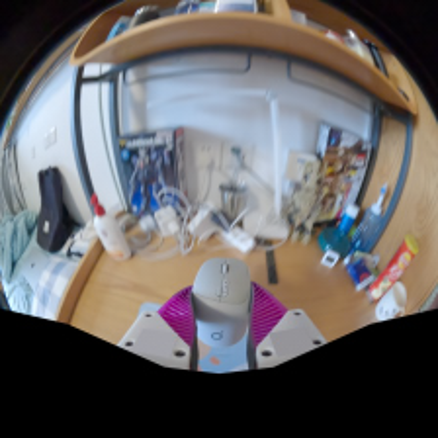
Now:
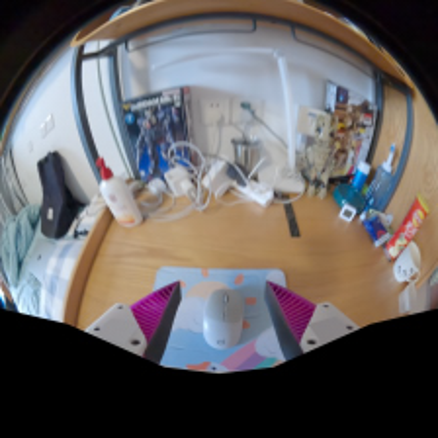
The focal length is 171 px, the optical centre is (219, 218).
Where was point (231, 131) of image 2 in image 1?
[220, 177]
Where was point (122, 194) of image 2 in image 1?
[112, 231]
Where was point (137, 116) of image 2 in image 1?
[132, 154]
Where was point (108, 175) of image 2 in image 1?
[101, 212]
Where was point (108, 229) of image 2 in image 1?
[99, 259]
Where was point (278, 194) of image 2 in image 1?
[261, 240]
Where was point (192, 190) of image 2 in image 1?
[179, 233]
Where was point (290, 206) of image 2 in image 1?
[271, 253]
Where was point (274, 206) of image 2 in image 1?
[256, 253]
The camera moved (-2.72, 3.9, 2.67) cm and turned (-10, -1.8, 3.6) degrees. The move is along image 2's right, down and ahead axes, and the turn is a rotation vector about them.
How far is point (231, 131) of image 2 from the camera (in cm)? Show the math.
Same point in image 1: (220, 177)
Lens distortion: too large to triangulate
Depth by eye ~ 47.5 cm
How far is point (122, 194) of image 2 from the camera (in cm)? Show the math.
Same point in image 1: (112, 231)
Lens distortion: too large to triangulate
Depth by eye ~ 34.7 cm
